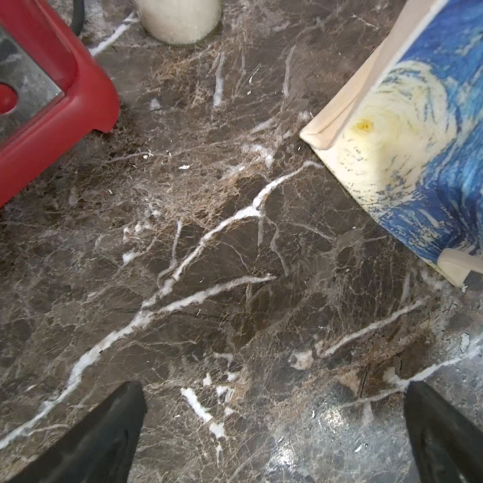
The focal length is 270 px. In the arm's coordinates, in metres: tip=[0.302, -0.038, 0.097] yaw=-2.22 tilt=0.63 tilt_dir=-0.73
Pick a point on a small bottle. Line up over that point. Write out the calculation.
Small bottle: pixel (178, 21)
Where the gripper would land: (267, 342)
Error right in the picture ~ -0.063 m
Error up in the picture ~ 0.204 m
Picture right, in the arm's axes = (cos(yaw), sin(yaw)) = (cos(-2.22), sin(-2.22)) = (-0.605, -0.797)
Picture up, in the arm's axes = (-sin(yaw), cos(yaw)) = (0.797, -0.605)
Move = error right * picture right + error up * picture up = -0.063 * (-0.605, -0.797) + 0.204 * (0.797, -0.605) = (0.201, -0.073) m
Target = tip + move = (0.302, -0.038) + (0.201, -0.073) = (0.503, -0.111) m
Length of the move = sqrt(0.201**2 + (-0.073)**2) = 0.214 m
Already lined up (within 0.02 m)? 0.214 >= 0.02, so no
